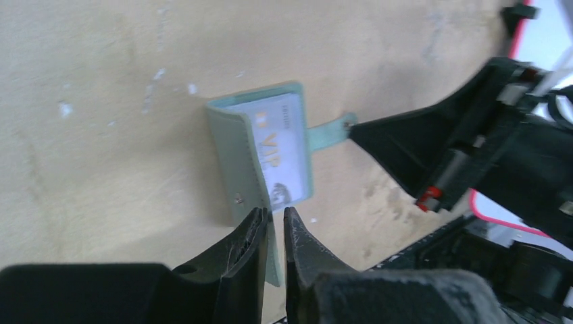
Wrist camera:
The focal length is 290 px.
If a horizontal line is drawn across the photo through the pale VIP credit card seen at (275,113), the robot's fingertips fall below it.
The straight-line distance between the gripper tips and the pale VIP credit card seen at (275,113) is 3.7 inches.
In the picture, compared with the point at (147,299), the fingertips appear higher.
